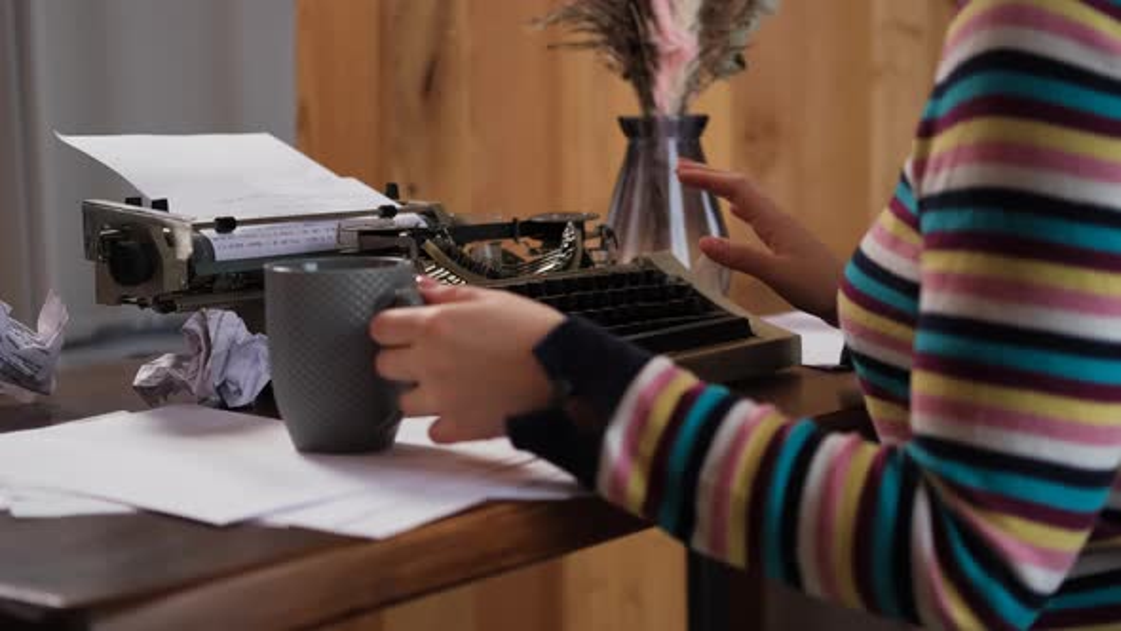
**whats closer to the camera the typewriter keyboard @ x=639, y=306 or the black sleeve cuff @ x=584, y=381**
black sleeve cuff

**whats closer to the camera the glass vase @ x=665, y=196 or the point at x=151, y=230**
point at x=151, y=230

**whats closer to the camera the vintage typewriter @ x=447, y=257 or the gray ceramic mug @ x=333, y=348**
gray ceramic mug

**whats closer to the camera the crumpled paper ball @ x=209, y=363 or the point at x=160, y=510**
point at x=160, y=510

**whats closer to the camera the point at x=379, y=164 or the point at x=766, y=483**
point at x=766, y=483

**Measure the straight-line distance from the vintage typewriter @ x=447, y=257 to the glass vase @ x=665, y=196. I need it in cm. No need to be exact. Leave out the unit.**
31

**How much is the distance from the gray ceramic mug @ x=333, y=348 to the point at x=151, y=230 (cm)? No need to be exact. Leave out the unit.**
22

